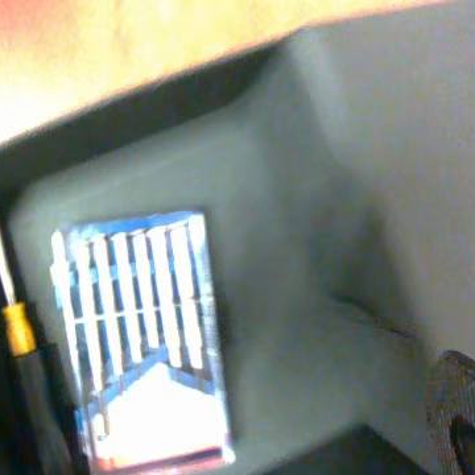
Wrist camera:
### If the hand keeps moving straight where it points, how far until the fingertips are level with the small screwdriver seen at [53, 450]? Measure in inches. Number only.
3.1

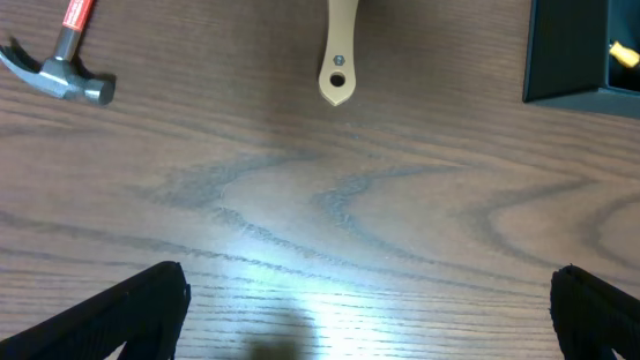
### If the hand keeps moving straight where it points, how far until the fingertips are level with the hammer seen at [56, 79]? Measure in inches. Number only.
6.0

